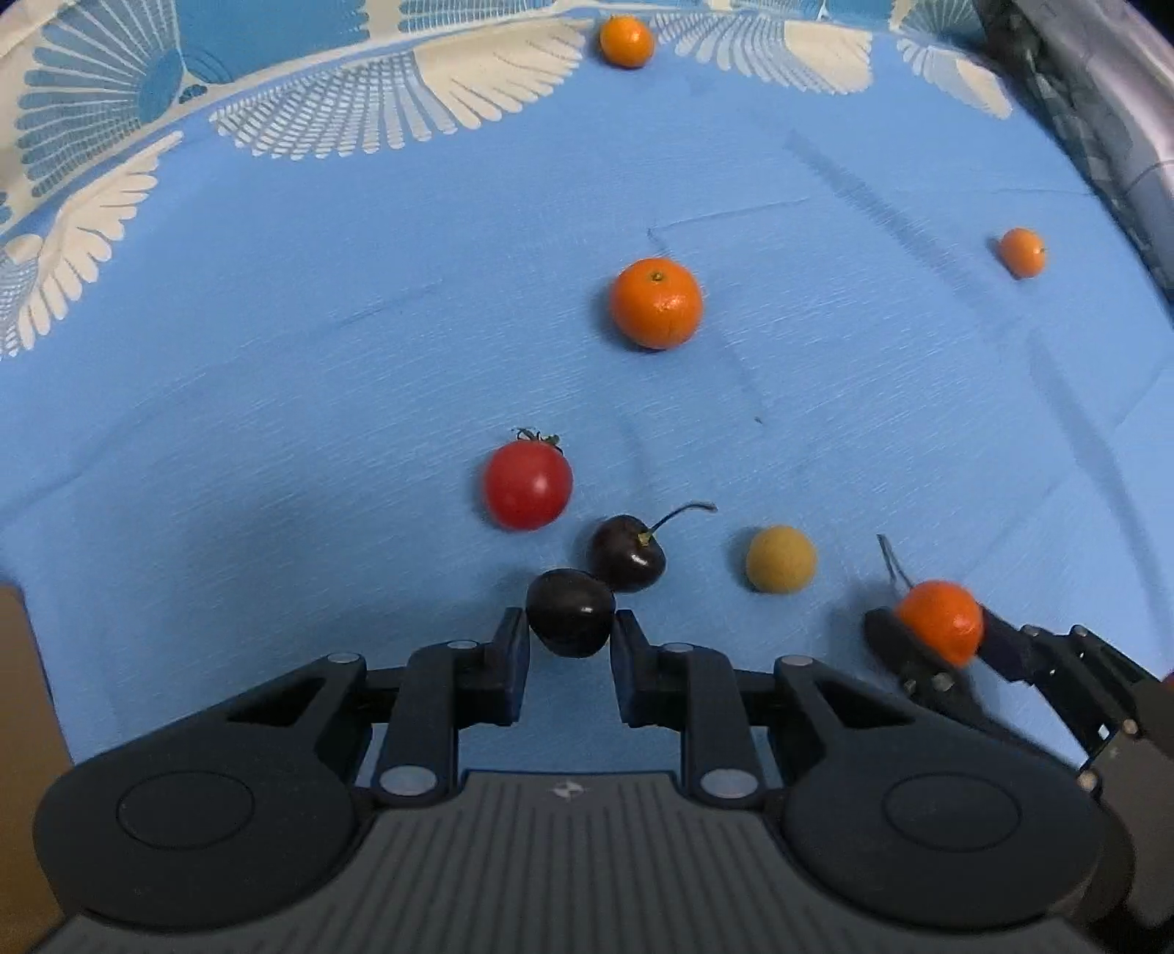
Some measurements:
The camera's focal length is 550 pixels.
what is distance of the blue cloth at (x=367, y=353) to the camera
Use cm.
~20.6 cm
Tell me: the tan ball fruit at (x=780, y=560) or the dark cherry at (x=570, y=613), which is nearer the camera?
The dark cherry
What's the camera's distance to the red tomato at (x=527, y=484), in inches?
~6.9 in
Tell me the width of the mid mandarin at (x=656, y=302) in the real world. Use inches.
~1.5 in
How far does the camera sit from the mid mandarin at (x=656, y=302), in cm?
~20.0 cm
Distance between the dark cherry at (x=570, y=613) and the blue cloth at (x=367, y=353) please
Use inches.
~5.4 in
